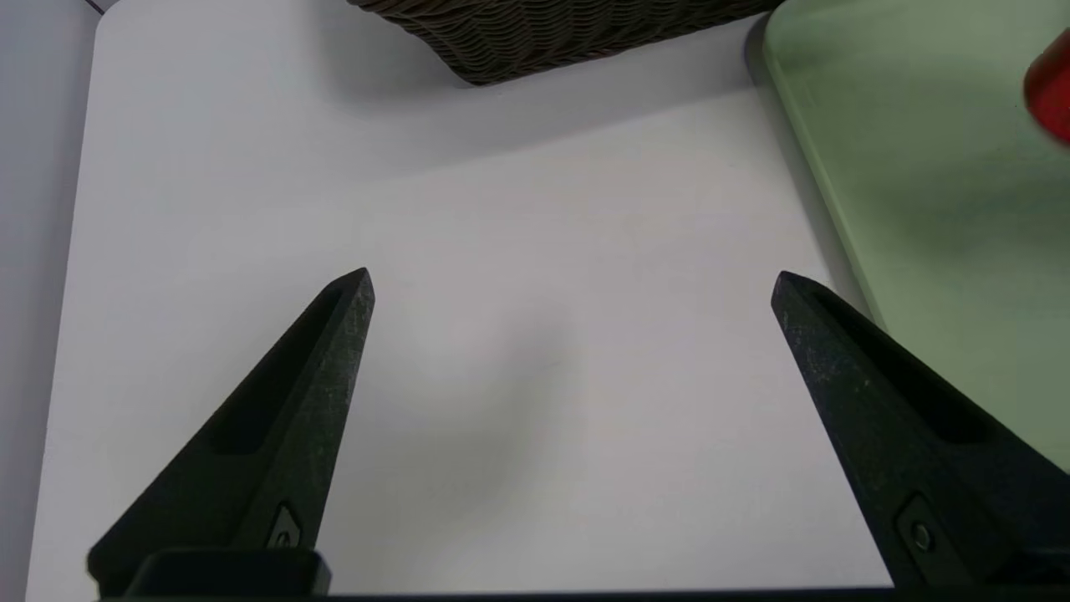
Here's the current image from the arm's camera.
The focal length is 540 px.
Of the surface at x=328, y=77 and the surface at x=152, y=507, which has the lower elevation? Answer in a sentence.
It's the surface at x=328, y=77.
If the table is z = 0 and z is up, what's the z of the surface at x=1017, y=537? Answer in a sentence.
It's 18.1 cm up.
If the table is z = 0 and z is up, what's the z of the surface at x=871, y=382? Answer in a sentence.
Its height is 16.2 cm.
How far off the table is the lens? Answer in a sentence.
The camera is at 25.5 cm.
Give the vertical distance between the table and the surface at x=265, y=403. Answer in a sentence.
Its height is 18.2 cm.
